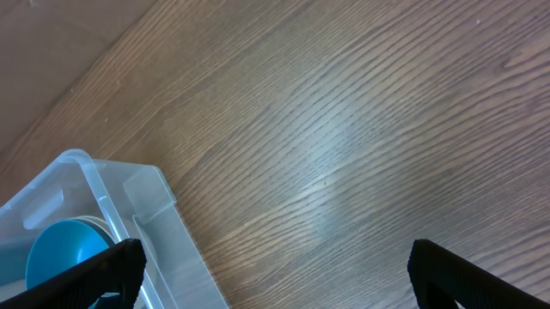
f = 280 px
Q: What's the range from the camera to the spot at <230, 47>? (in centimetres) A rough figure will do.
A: around 40 centimetres
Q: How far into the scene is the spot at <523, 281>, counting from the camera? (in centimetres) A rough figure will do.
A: around 29 centimetres
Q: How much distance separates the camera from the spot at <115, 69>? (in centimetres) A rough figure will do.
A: around 47 centimetres
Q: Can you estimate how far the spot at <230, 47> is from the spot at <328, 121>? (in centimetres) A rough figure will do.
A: around 18 centimetres
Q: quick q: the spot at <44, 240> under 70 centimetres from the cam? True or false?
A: true
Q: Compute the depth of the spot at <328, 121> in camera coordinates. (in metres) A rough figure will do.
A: around 0.36 metres
